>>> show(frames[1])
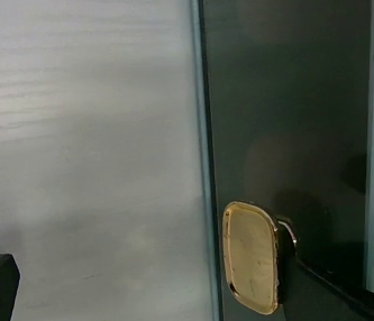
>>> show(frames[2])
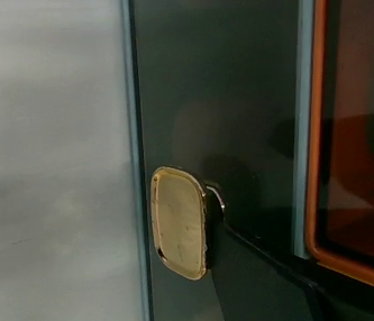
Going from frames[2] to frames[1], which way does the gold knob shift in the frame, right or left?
Right.
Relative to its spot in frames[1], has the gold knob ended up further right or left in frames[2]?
Left.
